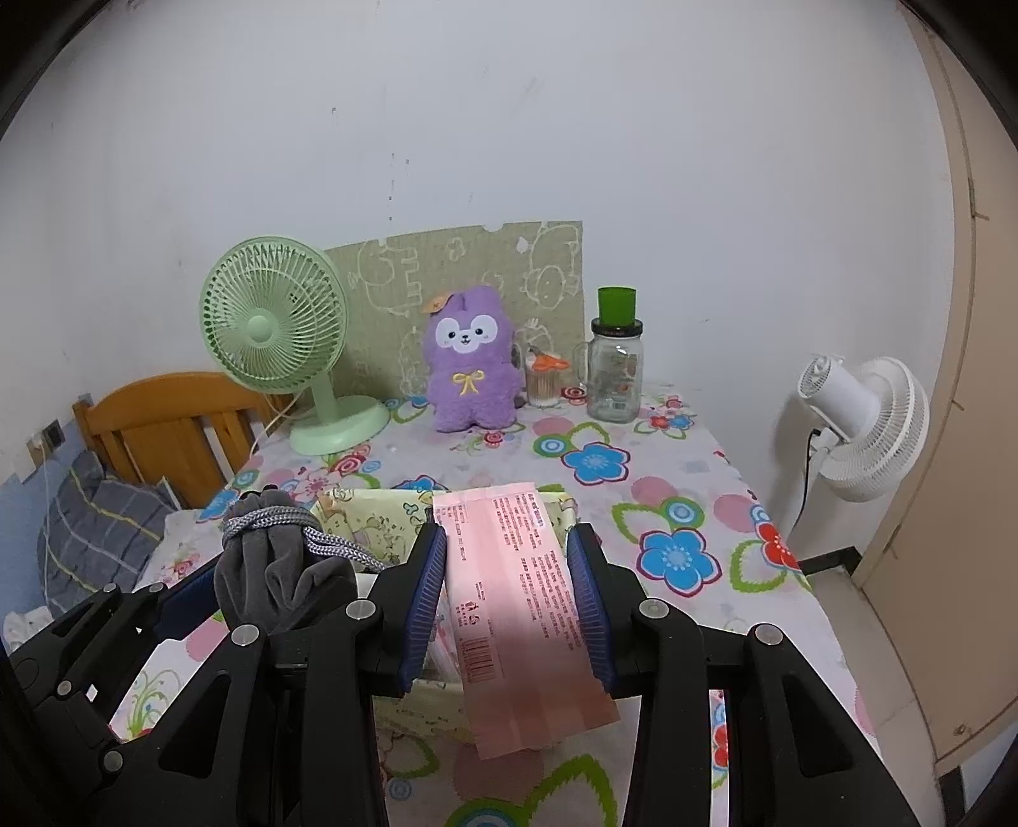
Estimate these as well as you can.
Prompt: If pixel size alone were used to judge real size, would that method overestimate or underestimate the pink packet at pixel [532, 693] relative to the purple plush toy at pixel [475, 383]?
Response: overestimate

Prompt: Suppose a person claims the purple plush toy at pixel [475, 383] is closer to the lens than the pink packet at pixel [532, 693]. Is that person wrong or right?
Response: wrong

